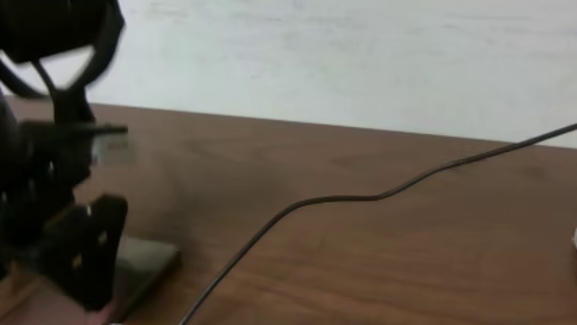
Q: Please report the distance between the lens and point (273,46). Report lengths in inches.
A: 23.6 inches
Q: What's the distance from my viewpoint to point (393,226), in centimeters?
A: 41.3 centimeters
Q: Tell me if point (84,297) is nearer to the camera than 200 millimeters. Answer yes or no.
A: no
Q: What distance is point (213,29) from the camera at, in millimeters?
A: 621 millimeters
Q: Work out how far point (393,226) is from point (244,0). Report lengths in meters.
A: 0.349 meters
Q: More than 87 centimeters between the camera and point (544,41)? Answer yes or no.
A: no
